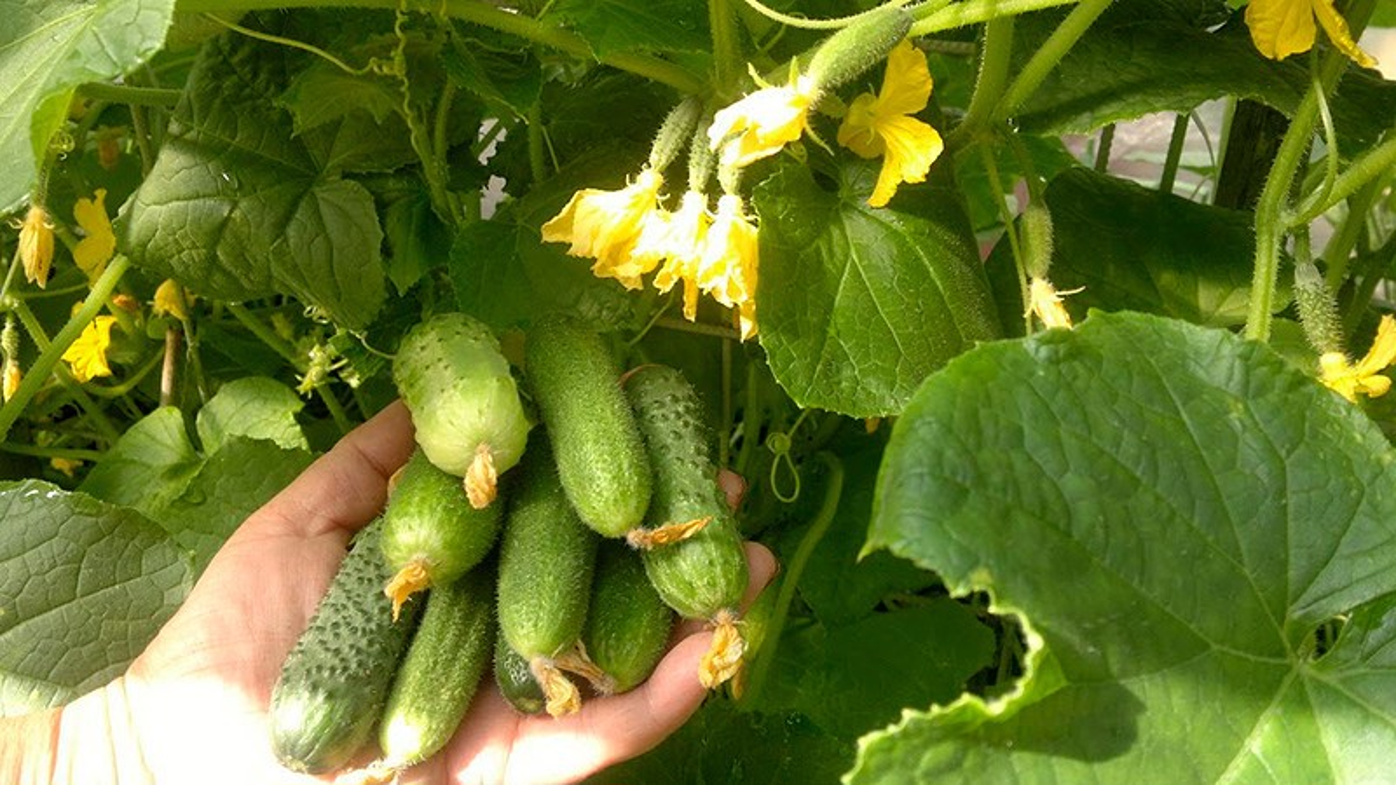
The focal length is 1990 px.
depth of the vine stem at pixel (796, 571) ... 0.657 m
depth at the growing cucumber at pixel (691, 498) ... 0.595 m
the growing cucumber at pixel (691, 498)–the yellow flower at pixel (894, 124) distance ... 0.126 m
